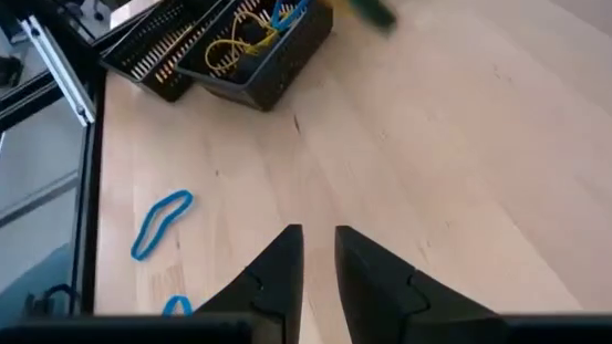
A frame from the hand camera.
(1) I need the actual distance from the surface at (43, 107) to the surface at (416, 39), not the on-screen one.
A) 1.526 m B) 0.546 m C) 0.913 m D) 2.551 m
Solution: B
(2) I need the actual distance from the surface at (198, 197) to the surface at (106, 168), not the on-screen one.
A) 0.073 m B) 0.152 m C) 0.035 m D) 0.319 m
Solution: B
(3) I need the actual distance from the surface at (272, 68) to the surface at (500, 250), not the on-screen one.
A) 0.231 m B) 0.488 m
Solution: A
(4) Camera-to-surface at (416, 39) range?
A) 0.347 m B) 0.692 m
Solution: A
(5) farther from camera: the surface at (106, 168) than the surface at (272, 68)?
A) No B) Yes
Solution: B
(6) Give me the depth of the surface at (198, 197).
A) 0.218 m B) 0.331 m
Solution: B
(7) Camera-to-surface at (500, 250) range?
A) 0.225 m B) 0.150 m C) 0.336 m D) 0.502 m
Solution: A
